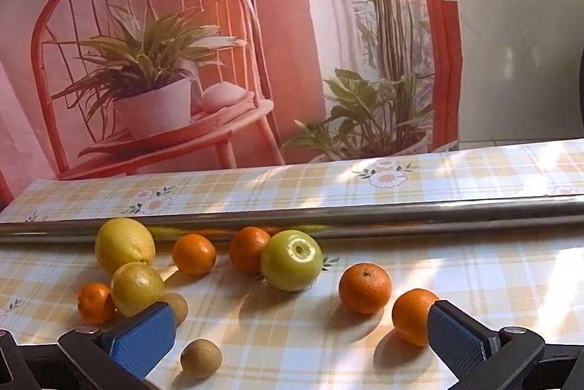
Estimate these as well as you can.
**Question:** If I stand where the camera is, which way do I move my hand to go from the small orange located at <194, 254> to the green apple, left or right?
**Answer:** right

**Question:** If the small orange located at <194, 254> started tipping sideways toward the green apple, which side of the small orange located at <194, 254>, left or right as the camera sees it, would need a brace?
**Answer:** right

